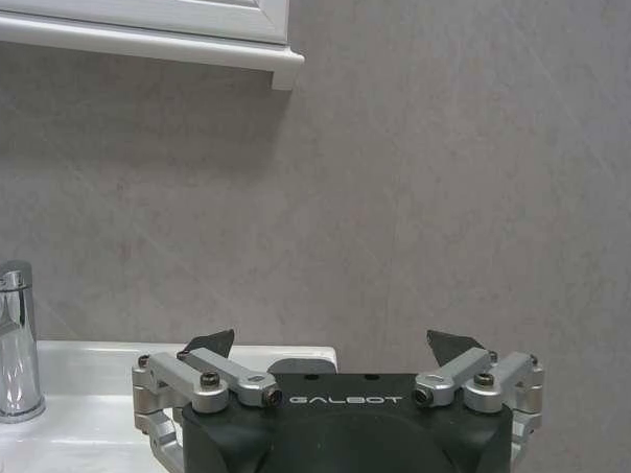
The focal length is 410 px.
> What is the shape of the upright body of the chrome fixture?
It is roughly cylindrical.
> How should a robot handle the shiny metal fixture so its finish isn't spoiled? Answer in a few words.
Gently, without scratching it
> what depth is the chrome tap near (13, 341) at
approx. 460 mm
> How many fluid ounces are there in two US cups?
There are 16 US fluid ounces in two US cups.
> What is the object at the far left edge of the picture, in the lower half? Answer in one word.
Tap
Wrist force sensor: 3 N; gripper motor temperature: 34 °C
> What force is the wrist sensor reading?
3 N
